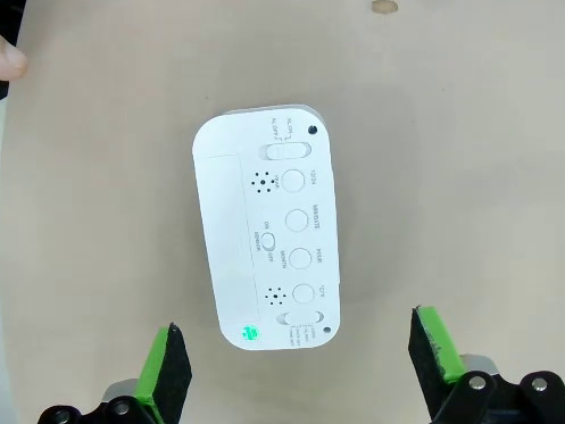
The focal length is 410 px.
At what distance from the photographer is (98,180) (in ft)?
0.846

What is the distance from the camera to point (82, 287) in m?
0.281

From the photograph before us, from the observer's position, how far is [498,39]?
0.721 ft

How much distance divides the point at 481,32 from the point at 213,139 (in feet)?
0.581

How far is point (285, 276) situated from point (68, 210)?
16.4cm

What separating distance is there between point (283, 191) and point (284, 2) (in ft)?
0.376

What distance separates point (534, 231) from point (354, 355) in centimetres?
15.8

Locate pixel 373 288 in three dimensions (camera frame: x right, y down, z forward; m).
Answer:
(0.061, 0.051, 0.269)

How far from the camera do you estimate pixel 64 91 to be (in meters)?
0.242

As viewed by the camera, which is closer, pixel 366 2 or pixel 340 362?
pixel 366 2

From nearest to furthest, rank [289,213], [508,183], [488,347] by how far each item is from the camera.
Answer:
[289,213]
[508,183]
[488,347]

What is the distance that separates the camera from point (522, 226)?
252 millimetres

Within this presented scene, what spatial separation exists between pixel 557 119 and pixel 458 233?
0.349ft

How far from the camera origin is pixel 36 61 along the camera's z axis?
23.7cm

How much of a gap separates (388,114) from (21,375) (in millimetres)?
386

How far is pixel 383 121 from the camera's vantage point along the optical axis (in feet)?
0.784

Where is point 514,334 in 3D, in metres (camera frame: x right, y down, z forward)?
(0.181, 0.095, 0.276)

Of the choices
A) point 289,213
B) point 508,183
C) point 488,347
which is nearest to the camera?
point 289,213

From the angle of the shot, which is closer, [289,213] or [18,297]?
[289,213]

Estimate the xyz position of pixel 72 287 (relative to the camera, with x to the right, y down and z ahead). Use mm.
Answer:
(-160, 57, 282)

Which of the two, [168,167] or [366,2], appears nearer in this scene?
[366,2]

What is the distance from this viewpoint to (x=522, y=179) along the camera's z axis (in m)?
0.244

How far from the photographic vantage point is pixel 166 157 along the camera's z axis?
252mm
